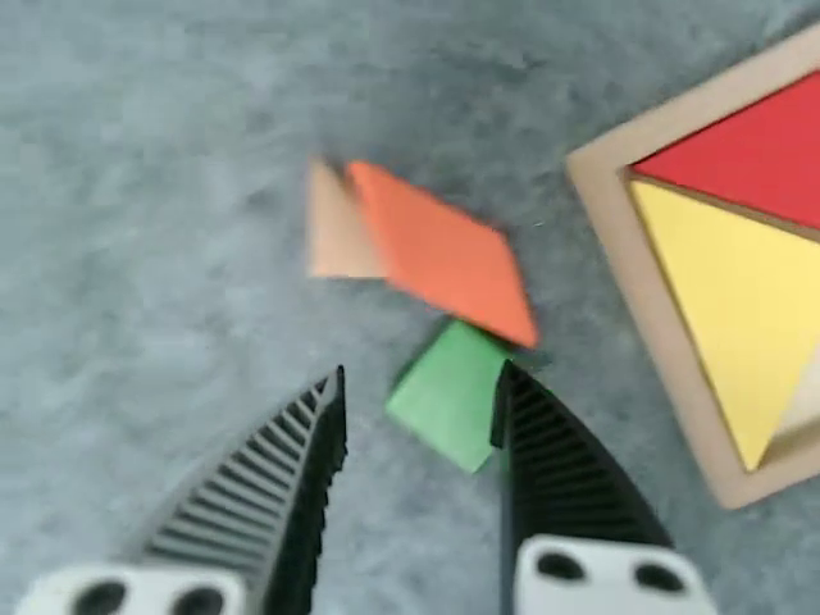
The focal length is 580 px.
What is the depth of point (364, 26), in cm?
14.9
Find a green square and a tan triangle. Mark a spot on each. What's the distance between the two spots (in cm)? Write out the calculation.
Green square: at (442, 397), depth ≈ 16.2 cm
Tan triangle: at (340, 244), depth ≈ 16.0 cm
Gap in the image plane ≈ 5.1 cm
Depth gap = 16.2 − 16.0 = 0.2 cm
Total distance = √(gap in the image plane² + depth gap²) = √(5.1² + 0.2²) = 5.1 cm
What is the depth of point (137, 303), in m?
0.164
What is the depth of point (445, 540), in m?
0.184
